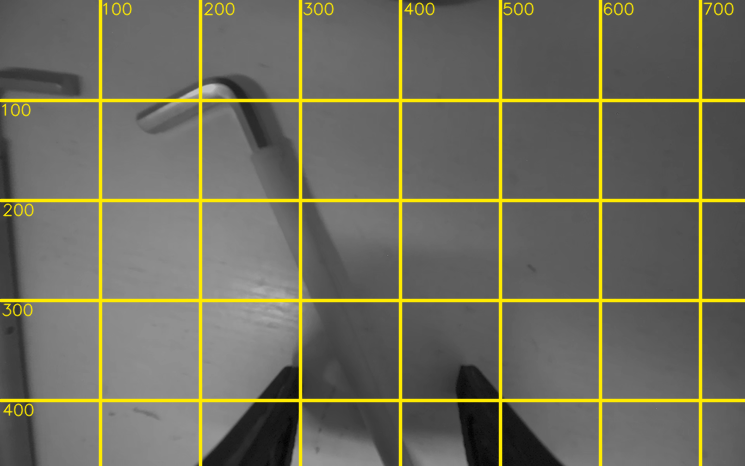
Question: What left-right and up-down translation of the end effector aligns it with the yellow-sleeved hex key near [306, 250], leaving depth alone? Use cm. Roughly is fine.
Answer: 2cm to the left / 5cm up

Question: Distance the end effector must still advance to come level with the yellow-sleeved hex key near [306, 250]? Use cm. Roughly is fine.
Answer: 1cm

